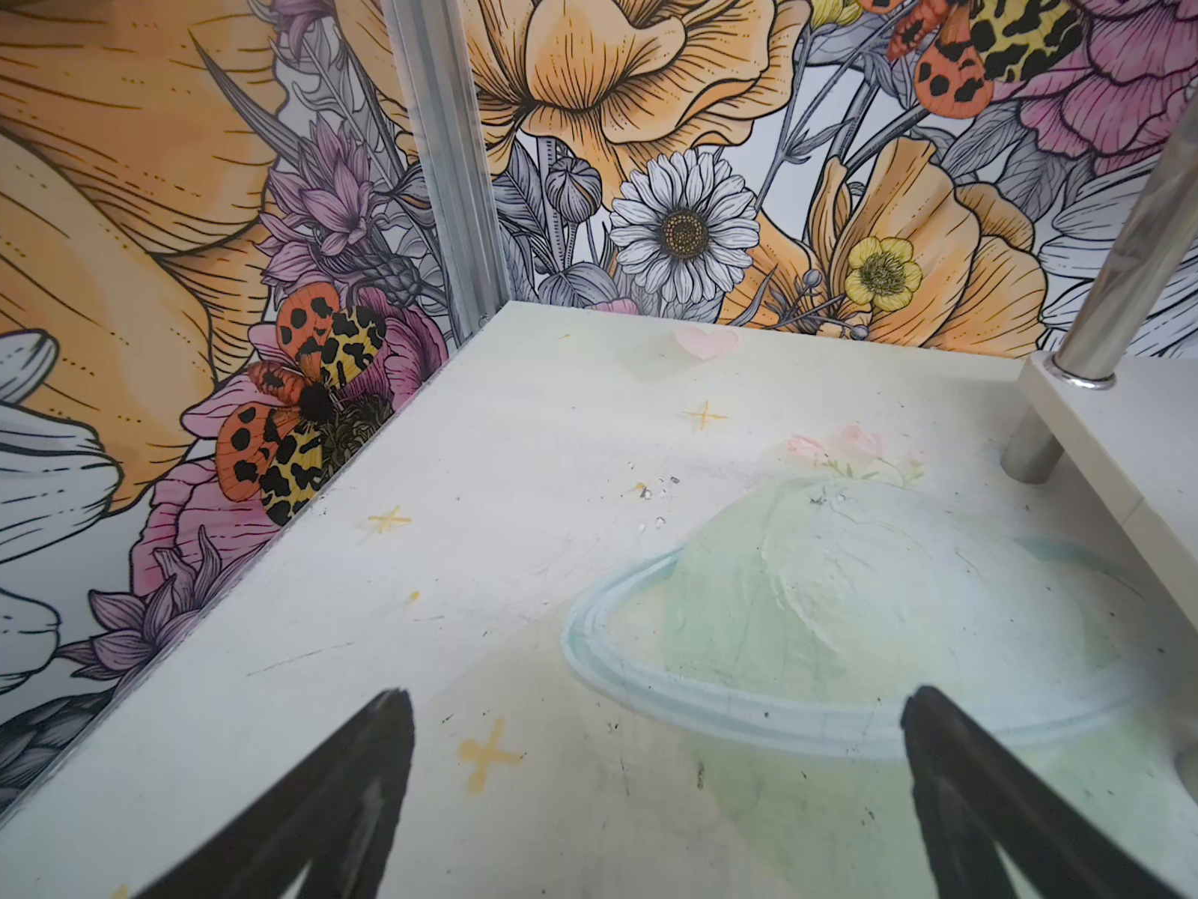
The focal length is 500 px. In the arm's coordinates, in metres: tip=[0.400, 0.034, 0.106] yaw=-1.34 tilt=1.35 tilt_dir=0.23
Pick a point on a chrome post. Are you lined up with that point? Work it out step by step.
Chrome post: pixel (1135, 260)
Spot straight below the gripper: (662, 871)
Offset right in the picture ≈ 0.203 m
Offset up in the picture ≈ 0.170 m
Picture right, in the arm's axes = (cos(yaw), sin(yaw)) = (cos(-1.34), sin(-1.34)) = (0.229, -0.973)
Picture up, in the arm's axes = (-sin(yaw), cos(yaw)) = (0.973, 0.229)
Move = offset right * picture right + offset up * picture up = 0.203 * (0.229, -0.973) + 0.170 * (0.973, 0.229) = (0.212, -0.159) m
New position = tip + move = (0.400, 0.034) + (0.212, -0.159) = (0.612, -0.125) m
Length of the move = sqrt(0.212^2 + (-0.159)^2) = 0.265 m
Lined up (within 0.02 m)? 0.265 >= 0.02, so no
